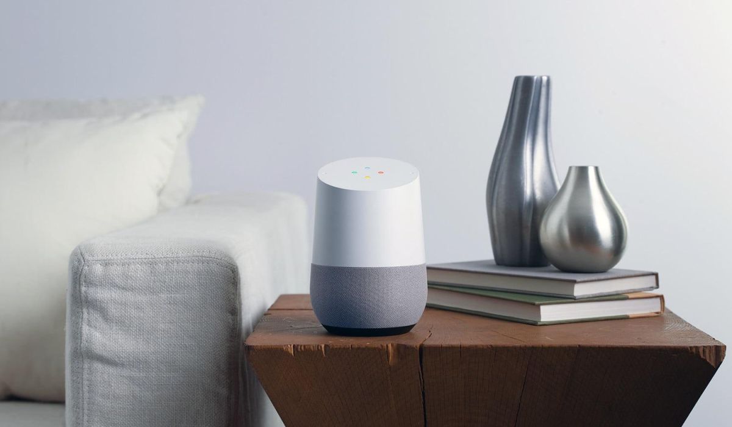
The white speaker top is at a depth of 90 cm.
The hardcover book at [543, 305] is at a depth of 92 cm.
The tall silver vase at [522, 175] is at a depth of 103 cm.
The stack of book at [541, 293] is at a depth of 94 cm.
